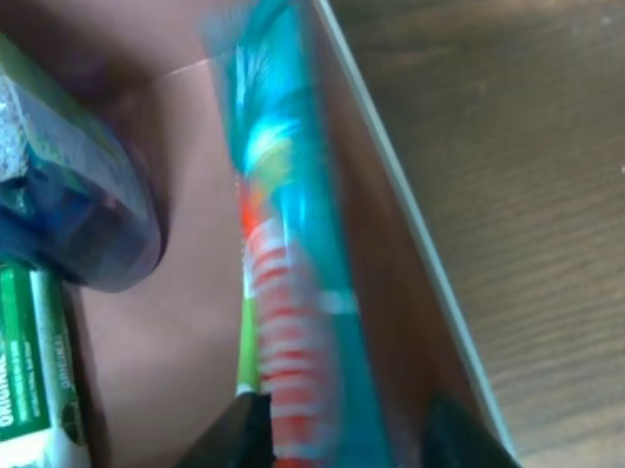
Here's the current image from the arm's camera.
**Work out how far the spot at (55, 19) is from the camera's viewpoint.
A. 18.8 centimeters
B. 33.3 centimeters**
A. 18.8 centimeters

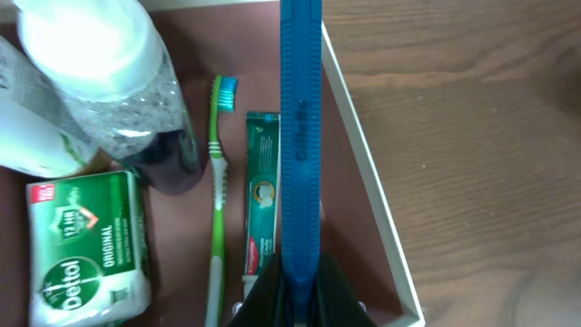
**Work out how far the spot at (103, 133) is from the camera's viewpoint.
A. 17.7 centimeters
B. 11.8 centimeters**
B. 11.8 centimeters

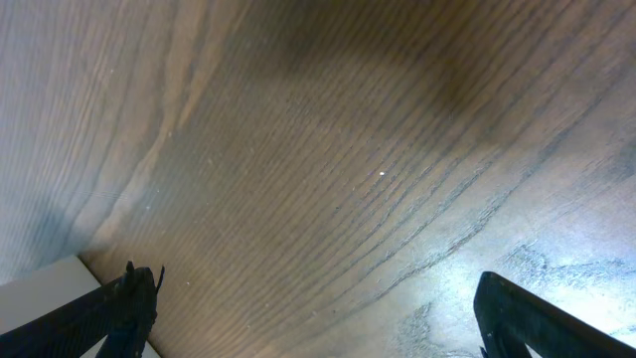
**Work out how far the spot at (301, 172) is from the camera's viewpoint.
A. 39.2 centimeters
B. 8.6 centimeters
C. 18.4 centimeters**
C. 18.4 centimeters

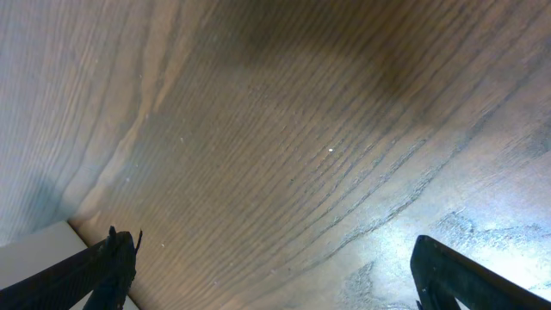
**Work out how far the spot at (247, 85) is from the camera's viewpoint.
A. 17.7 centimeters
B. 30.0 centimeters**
A. 17.7 centimeters

